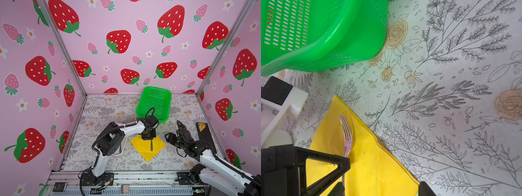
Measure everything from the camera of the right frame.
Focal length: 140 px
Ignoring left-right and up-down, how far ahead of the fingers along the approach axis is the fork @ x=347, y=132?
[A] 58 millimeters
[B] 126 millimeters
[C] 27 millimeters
[B]

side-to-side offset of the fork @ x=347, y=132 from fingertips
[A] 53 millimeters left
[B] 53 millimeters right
[A]

